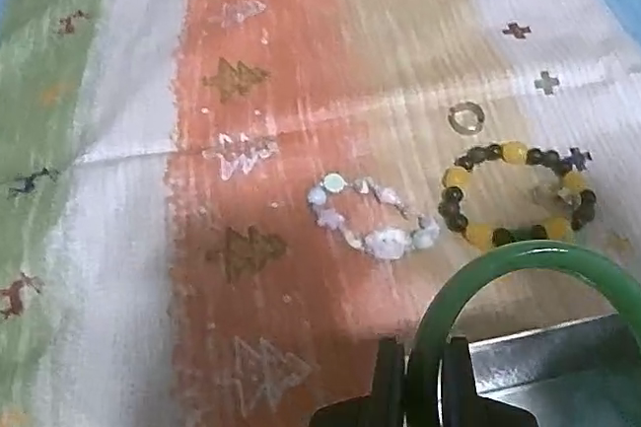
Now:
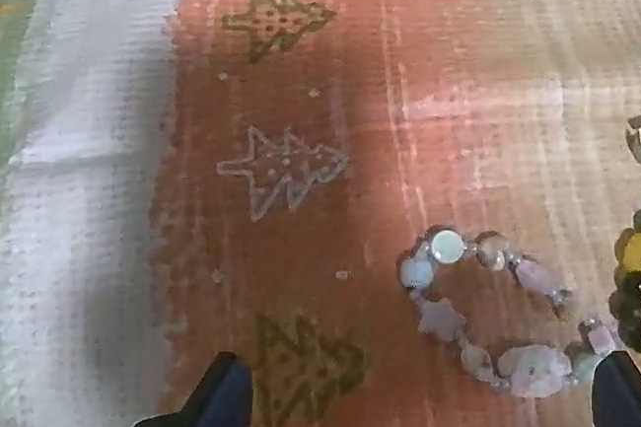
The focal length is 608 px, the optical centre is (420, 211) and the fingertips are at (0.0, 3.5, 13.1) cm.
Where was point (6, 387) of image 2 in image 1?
[67, 288]
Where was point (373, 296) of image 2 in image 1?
[292, 212]
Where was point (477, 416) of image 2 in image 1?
[353, 268]
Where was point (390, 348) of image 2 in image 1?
[301, 236]
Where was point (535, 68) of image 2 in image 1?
[389, 88]
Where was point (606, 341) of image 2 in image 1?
[433, 226]
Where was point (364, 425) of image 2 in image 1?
[285, 275]
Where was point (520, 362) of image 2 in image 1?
[379, 239]
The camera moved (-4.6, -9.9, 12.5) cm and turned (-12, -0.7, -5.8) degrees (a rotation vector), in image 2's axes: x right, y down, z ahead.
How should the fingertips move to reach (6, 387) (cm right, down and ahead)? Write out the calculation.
Match in image 1: (67, 288)
Lens distortion: too large to triangulate
Estimated depth ≈ 16.3 cm
Right of the camera ≈ -13.9 cm
Down from the camera ≈ 5.9 cm
Offset = (right, down, depth) - fingertips = (-13.9, 5.9, 16.3) - (0.0, 3.5, 13.1) = (-13.9, 2.4, 3.2) cm
Between the fingers? no
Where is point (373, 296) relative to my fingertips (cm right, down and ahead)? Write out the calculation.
Match in image 1: (292, 212)
Lens distortion: small
With the camera's turn undone = (292, 212) rotated by (12, 0.7, 5.8) degrees = (304, 70)
Parallax in y = 70 - 296 = -226 px
Pixels from centre = 70 - 211 = -141 px
Depth = (focal length · move down - pixels from centre · move ahead) / parallax = (608 · (-9.9) - (-141) · 12.5) / (-226) = (-6019.2 - (-1762.5)) / (-226) = -4256.7 / (-226) = 18.8 cm
Right of the camera = (x - centre x) · depth / focal length = (373 - 420) · 18.8 / 608 = -1.5 cm
Down from the camera = (y - centre y) · depth / focal length = (296 - 211) · 18.8 / 608 = 2.6 cm
Offset = (right, down, depth) - fingertips = (-1.5, 2.6, 18.8) - (0.0, 3.5, 13.1) = (-1.5, -0.9, 5.7) cm
Between the fingers? no
